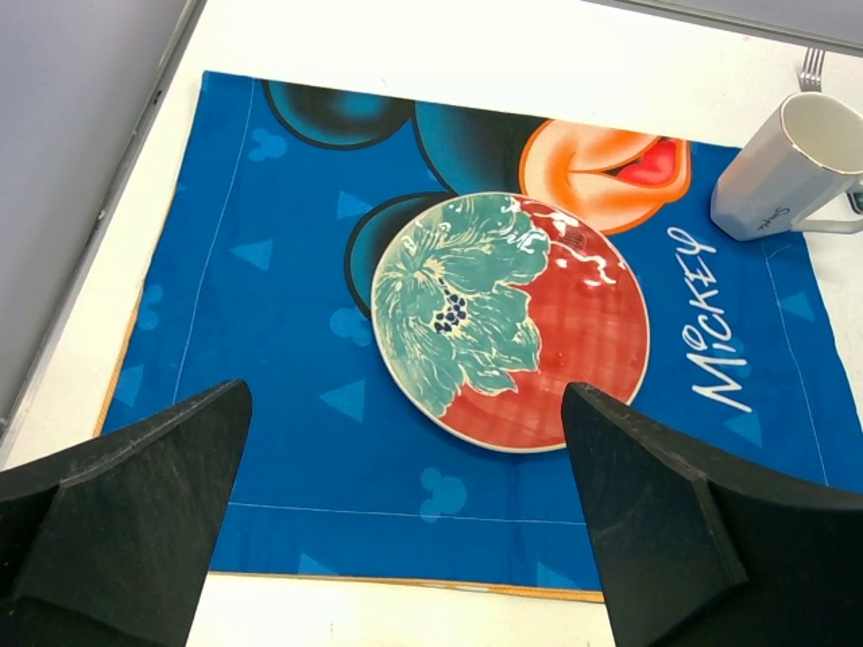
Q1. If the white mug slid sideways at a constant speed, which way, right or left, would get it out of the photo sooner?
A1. Right

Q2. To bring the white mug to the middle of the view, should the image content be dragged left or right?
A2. Left

